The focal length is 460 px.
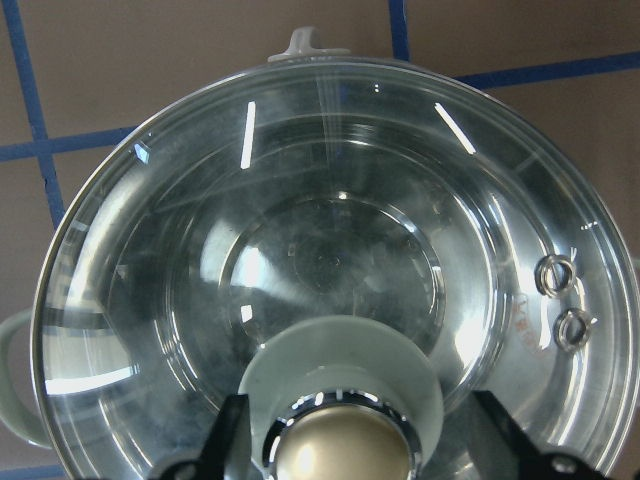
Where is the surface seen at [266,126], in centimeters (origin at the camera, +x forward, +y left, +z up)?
(18.7, 2.4, 4.5)

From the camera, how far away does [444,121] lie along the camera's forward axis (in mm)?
178

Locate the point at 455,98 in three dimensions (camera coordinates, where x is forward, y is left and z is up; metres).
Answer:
(0.169, -0.047, 0.051)

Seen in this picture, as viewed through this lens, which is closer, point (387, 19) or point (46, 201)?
point (387, 19)

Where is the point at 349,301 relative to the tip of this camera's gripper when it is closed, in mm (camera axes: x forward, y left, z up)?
(114, -3, 22)

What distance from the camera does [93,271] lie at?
18.6 cm

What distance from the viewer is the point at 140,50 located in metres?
0.29

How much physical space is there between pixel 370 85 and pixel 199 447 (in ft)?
0.64

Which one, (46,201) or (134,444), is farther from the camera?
(46,201)

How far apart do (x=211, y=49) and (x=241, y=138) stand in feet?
0.44

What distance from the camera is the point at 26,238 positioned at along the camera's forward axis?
1.038ft

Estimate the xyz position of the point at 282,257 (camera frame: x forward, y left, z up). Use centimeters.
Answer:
(26.6, 2.5, -1.2)

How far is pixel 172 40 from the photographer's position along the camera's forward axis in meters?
0.29

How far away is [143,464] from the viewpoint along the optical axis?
0.21 metres

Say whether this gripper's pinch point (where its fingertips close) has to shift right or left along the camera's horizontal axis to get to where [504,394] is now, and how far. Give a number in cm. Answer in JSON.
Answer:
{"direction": "right", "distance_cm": 7.7}

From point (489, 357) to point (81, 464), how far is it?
197 millimetres

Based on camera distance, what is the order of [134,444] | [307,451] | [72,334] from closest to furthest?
[307,451], [72,334], [134,444]

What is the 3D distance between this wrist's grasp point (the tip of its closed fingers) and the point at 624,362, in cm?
10.6

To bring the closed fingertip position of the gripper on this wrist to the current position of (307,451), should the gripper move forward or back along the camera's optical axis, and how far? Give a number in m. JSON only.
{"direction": "back", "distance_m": 0.032}

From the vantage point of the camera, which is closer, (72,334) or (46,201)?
(72,334)

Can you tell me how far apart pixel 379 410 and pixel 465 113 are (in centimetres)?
11.0

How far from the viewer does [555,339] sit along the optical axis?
7.83 inches

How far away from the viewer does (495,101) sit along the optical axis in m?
0.17

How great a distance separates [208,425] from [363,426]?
152 mm

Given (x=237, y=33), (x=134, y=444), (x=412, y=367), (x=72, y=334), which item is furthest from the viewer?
(x=237, y=33)

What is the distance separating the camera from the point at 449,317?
0.870 feet

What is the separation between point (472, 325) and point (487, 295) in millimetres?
21
